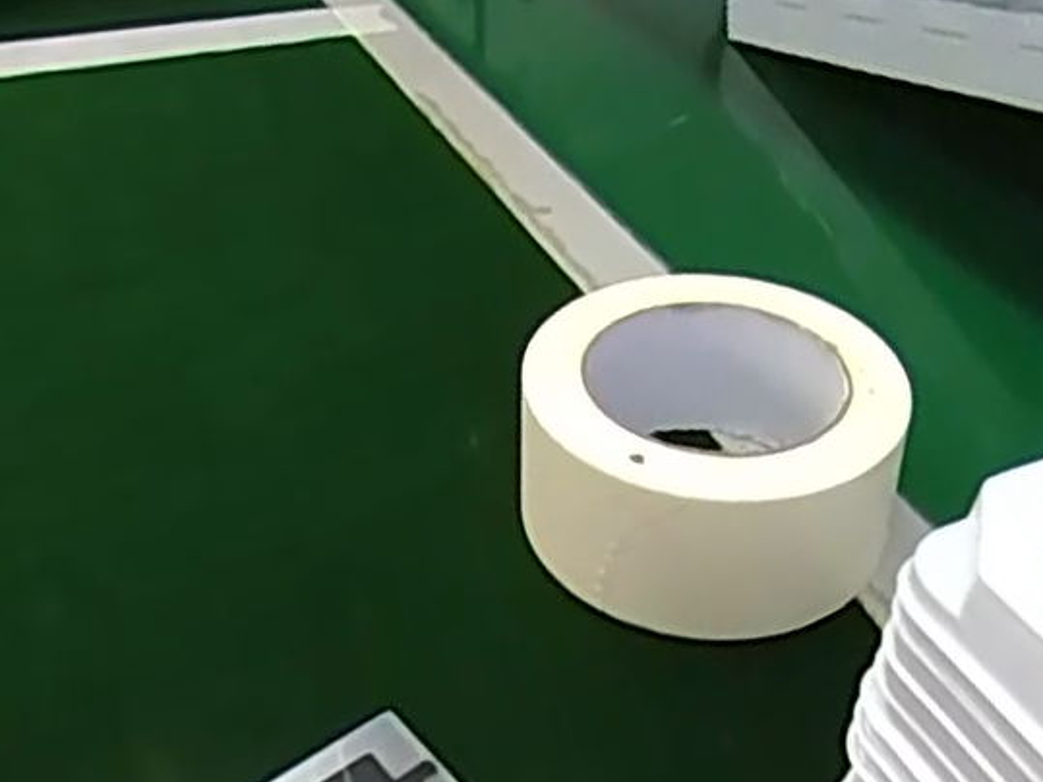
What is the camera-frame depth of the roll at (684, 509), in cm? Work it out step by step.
Opposite edges: (519, 456), (904, 456)
True size across the view ≈ 11.4 cm
Size in pixels = 904 - 519 = 385 px
Focal length ≈ 1260 px
Depth = focal length × true size / size in pixels = 1260 × 11.4 / 385 = 37.3 cm
